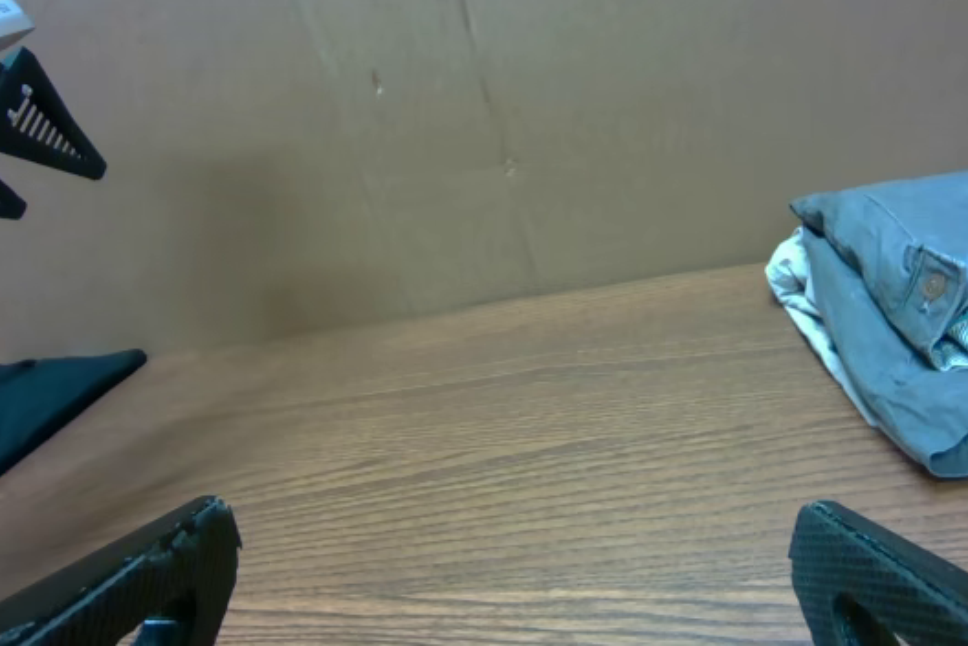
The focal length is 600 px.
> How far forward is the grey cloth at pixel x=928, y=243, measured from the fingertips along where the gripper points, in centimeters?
Approx. 26.3 cm.
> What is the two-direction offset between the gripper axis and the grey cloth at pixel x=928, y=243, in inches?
The gripper should go 9.5 in right and 1.4 in down.
